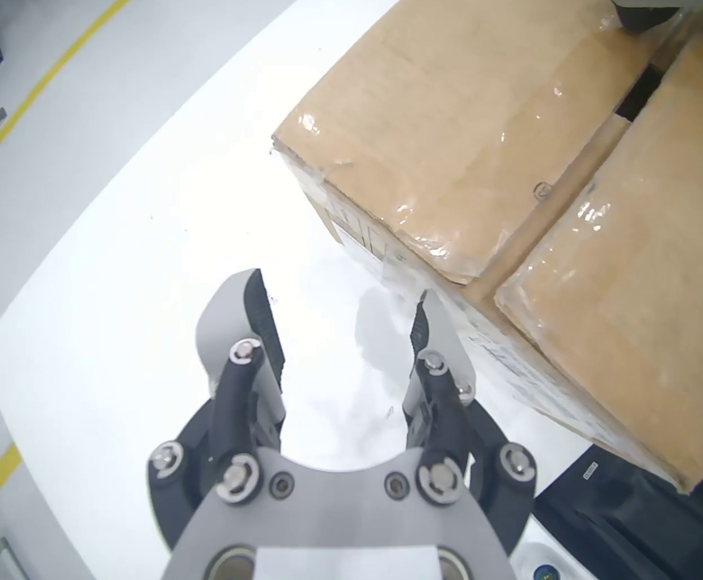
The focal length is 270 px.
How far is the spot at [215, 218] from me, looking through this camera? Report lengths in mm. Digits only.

311

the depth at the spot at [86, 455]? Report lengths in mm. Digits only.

293

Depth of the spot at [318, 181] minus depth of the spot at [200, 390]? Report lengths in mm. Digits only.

-161

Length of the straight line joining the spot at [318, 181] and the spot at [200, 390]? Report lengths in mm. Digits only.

275

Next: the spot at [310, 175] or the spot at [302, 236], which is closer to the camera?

spot at [310, 175]

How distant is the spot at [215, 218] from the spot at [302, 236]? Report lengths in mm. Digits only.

111

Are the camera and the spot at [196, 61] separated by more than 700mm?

Yes.

